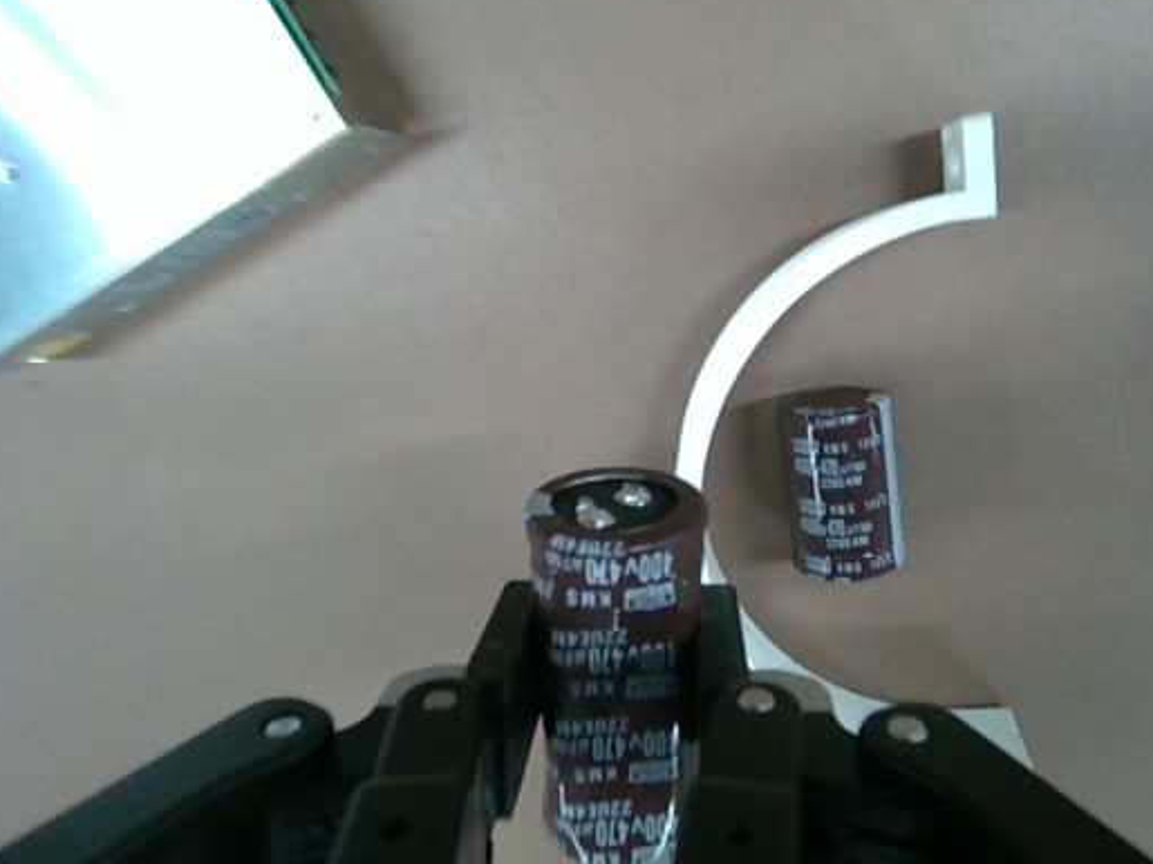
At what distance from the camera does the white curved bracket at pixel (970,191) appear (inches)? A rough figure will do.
It's roughly 8 in from the lens.
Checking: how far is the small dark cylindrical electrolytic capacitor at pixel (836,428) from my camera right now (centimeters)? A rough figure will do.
About 22 cm from the camera.
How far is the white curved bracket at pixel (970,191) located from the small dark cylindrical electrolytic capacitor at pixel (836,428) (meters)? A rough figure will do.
The distance is about 0.07 m.
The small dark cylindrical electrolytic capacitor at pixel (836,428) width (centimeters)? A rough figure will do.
About 3 cm, judging by the image.
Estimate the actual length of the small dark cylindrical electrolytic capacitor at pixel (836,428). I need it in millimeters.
Around 51 mm, longest side.
